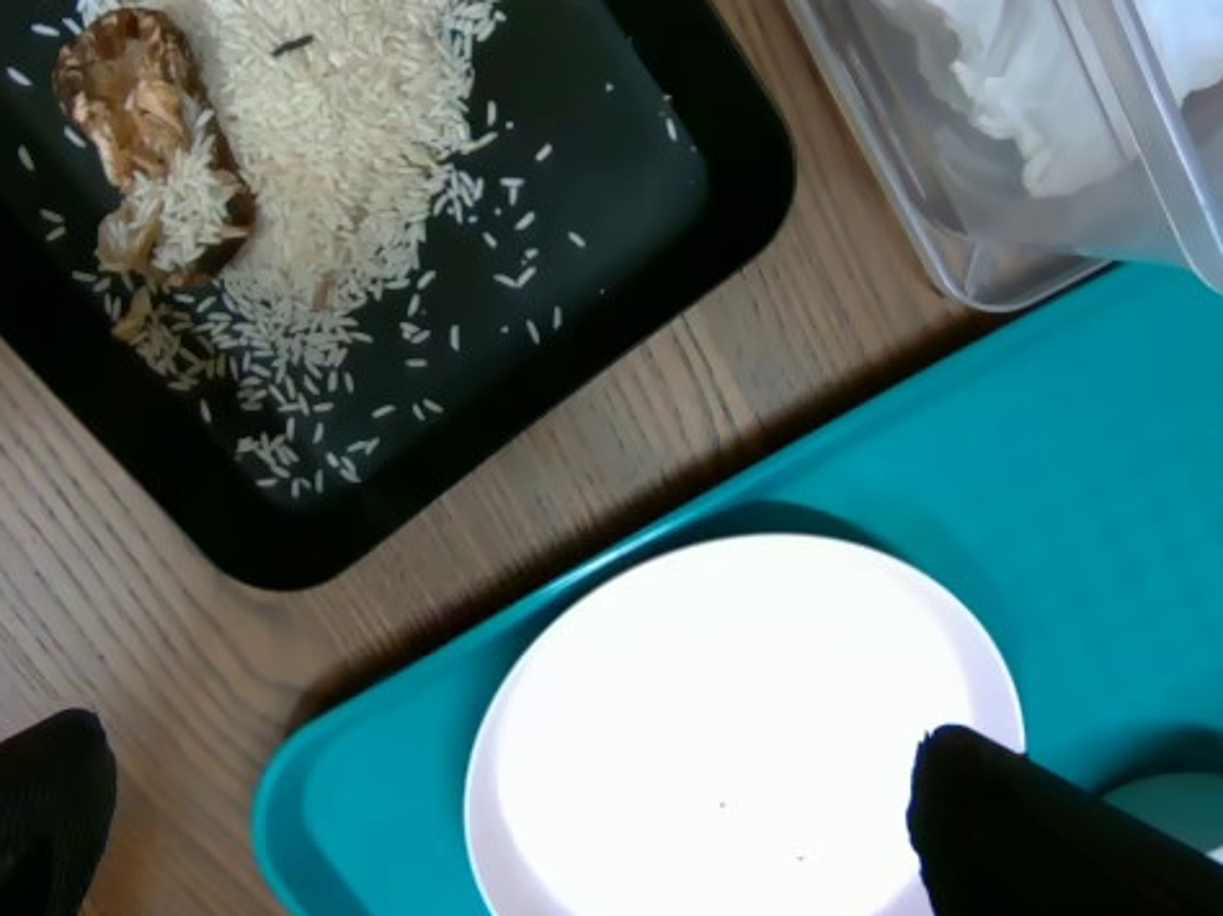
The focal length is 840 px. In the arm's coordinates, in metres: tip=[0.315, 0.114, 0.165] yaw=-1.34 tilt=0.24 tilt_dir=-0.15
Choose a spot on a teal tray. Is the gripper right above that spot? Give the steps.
Teal tray: pixel (1090, 470)
Where the gripper would land: (467, 454)
Gap right in the picture: about 0.207 m
Gap up in the picture: about -0.011 m
Picture right, in the arm's axes = (cos(yaw), sin(yaw)) = (cos(-1.34), sin(-1.34)) = (0.229, -0.973)
Picture up, in the arm's axes = (-sin(yaw), cos(yaw)) = (0.973, 0.229)
Move = gap right * picture right + gap up * picture up = 0.207 * (0.229, -0.973) + (-0.011) * (0.973, 0.229) = (0.037, -0.204) m
New position = tip + move = (0.315, 0.114) + (0.037, -0.204) = (0.352, -0.090) m
Length of the move = sqrt(0.037^2 + (-0.204)^2) = 0.207 m
Lined up (within 0.02 m)? 0.207 >= 0.02, so no
